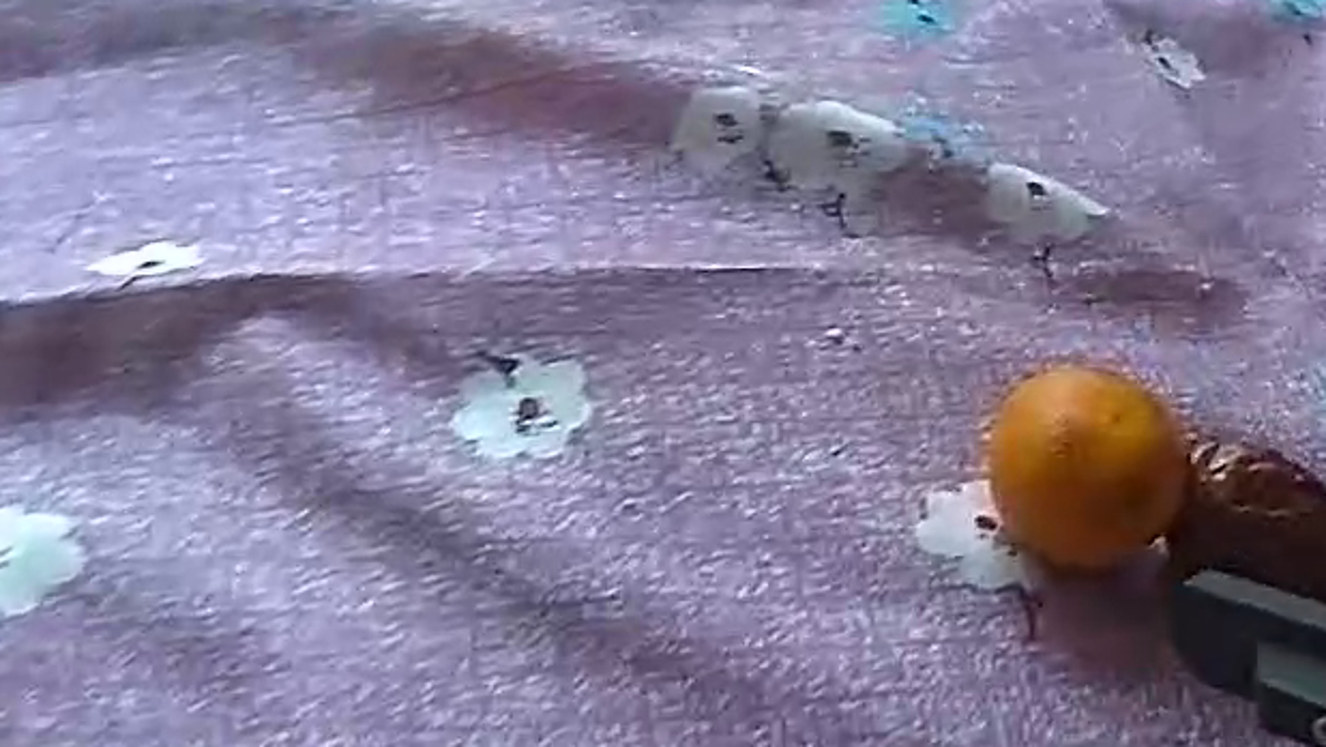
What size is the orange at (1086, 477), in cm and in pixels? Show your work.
Physical span ~ 3.3 cm
Endpoints: (1086, 365), (1086, 569)
Span in pixels = 569 - 365 = 204 px
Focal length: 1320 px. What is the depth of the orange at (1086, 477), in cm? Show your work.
Distance from the camera = focal length * physical span / span in pixels = 1320 * 3.3 / 204 = 21.4 cm
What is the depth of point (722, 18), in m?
0.297
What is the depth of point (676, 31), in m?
0.292
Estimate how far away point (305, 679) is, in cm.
19.2
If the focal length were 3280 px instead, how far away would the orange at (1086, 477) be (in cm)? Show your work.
Distance from the camera = focal length * physical span / span in pixels = 3280 * 3.3 / 204 = 53.1 cm
